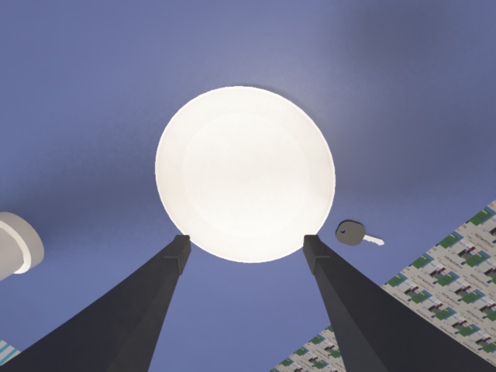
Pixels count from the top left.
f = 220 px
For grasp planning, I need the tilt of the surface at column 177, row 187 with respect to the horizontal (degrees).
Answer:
36 degrees
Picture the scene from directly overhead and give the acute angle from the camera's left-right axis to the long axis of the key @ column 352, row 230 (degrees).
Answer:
13 degrees
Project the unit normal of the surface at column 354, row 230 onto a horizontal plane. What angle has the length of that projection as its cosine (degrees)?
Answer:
90 degrees
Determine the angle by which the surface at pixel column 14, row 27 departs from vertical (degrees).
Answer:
90 degrees
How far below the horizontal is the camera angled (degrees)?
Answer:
68 degrees
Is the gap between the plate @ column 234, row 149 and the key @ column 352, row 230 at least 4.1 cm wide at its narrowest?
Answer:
no
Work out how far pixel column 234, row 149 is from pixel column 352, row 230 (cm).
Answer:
13.7 cm
